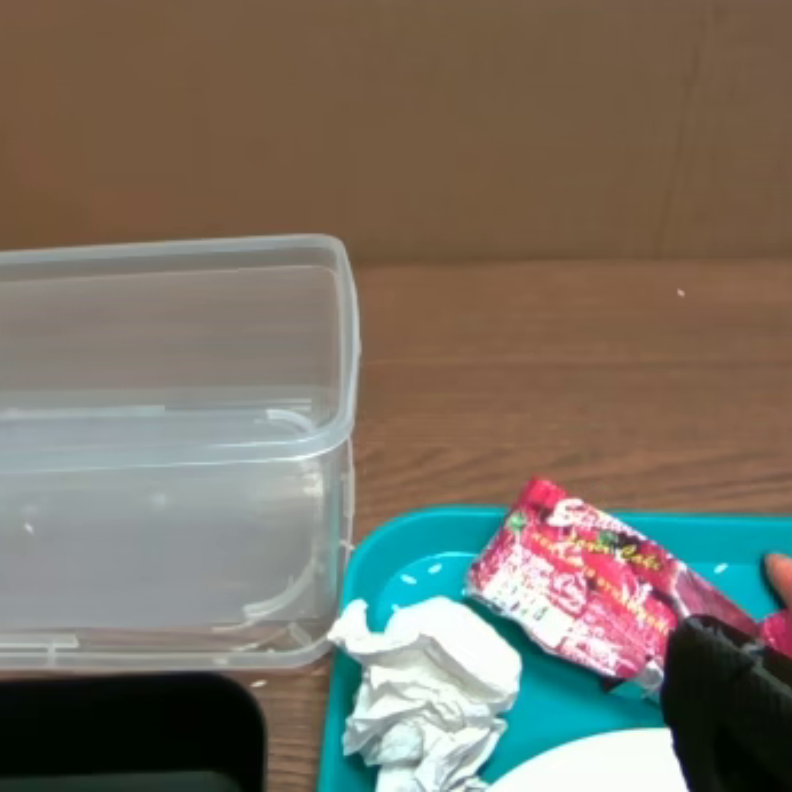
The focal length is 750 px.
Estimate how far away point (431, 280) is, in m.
0.585
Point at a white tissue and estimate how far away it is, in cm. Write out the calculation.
Pixel: (440, 664)
Edges: (358, 694), (513, 694)
Apparent size = 513 - 358 = 155 px
Actual size ≈ 5.0 cm
Depth = focal length * actual size / apparent size = 750 * 5.0 / 155 = 24.2 cm
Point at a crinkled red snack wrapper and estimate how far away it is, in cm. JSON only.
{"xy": [573, 573], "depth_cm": 29.2}
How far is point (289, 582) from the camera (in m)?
0.278
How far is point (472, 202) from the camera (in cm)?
59.0
